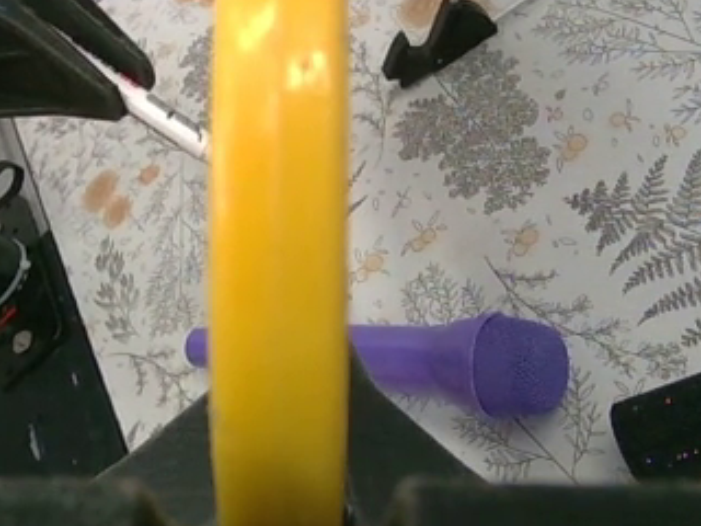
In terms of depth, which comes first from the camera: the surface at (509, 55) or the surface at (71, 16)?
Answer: Pretty sure it's the surface at (71, 16).
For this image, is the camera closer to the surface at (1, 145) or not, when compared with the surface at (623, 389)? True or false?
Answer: false
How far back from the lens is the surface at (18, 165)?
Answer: Somewhere near 29.0 inches.
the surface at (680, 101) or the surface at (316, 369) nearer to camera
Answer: The surface at (316, 369) is the nearer one.
